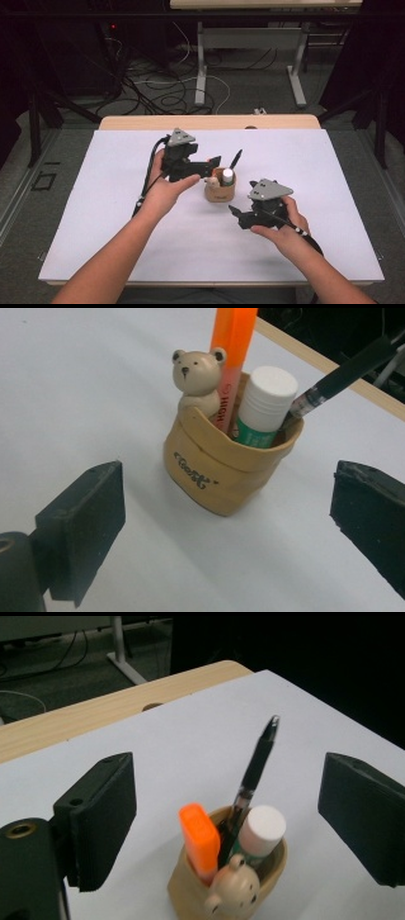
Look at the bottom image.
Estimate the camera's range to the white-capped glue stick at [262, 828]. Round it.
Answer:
17 centimeters
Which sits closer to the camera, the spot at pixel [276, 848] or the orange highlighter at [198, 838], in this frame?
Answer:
the orange highlighter at [198, 838]
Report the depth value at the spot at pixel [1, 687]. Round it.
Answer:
148 centimeters
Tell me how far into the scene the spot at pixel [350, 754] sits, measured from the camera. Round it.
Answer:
40 centimeters
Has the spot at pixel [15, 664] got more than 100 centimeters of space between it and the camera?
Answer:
yes
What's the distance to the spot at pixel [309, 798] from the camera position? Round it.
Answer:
33 centimeters
